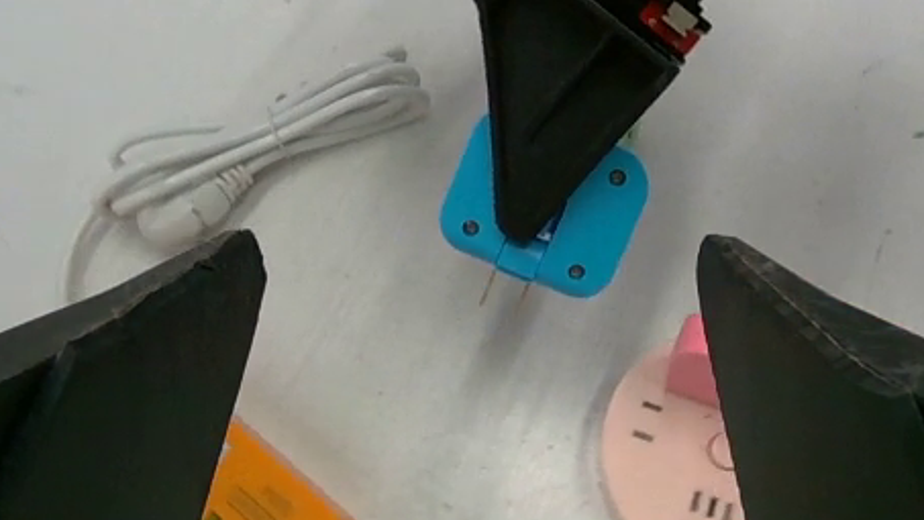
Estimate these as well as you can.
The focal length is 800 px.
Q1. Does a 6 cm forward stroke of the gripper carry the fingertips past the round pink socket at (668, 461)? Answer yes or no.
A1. Yes

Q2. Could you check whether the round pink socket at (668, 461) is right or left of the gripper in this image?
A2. Right

